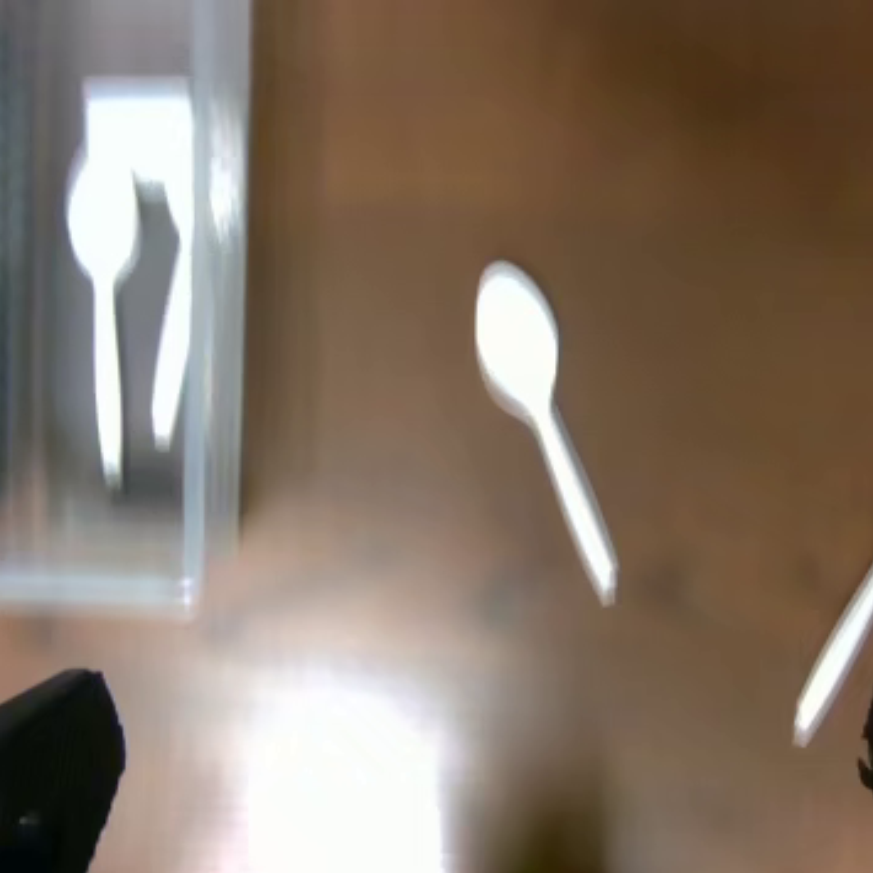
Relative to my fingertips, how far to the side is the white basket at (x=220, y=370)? left: 13.3 centimetres
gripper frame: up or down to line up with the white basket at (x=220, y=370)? down
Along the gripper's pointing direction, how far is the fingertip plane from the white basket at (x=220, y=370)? 31.1 centimetres
